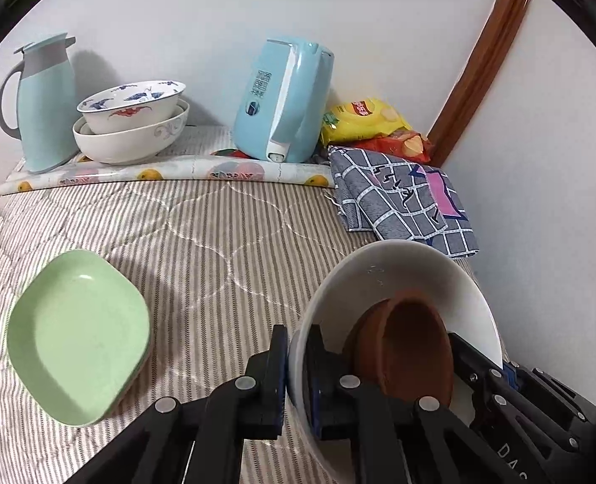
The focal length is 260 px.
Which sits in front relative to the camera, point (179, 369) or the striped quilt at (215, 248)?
Point (179, 369)
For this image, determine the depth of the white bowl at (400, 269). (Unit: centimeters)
12.7cm
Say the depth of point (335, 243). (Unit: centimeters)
33.3cm
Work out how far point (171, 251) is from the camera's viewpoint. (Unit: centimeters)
25.7cm
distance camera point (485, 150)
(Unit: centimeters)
46.3cm
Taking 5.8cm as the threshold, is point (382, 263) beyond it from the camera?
Yep
